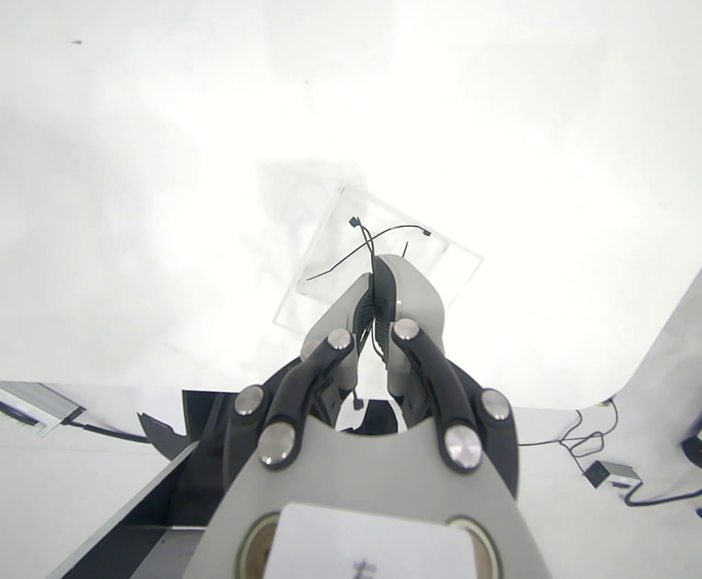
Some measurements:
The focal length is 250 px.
depth of the spot at (509, 68): 5.7 inches
range to the spot at (471, 409): 2.6 inches
the spot at (563, 34) depth value: 5.5 inches
the spot at (439, 173) ↔ the spot at (268, 251) distance: 5.1 inches
Euclidean distance the spot at (582, 215) to the spot at (471, 409): 7.4 inches
the spot at (268, 251) z distance from camera: 6.8 inches
Euclidean distance the spot at (563, 34) to the spot at (640, 216): 5.5 inches
